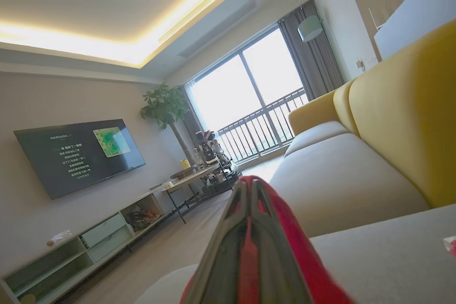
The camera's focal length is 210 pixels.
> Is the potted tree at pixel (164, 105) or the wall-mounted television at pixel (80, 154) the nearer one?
wall-mounted television
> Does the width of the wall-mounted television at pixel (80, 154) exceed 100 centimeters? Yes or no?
no
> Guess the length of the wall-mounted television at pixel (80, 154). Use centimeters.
122.6
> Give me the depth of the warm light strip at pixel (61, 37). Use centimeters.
231.3
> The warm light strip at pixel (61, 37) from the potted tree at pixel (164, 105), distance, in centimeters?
152.1
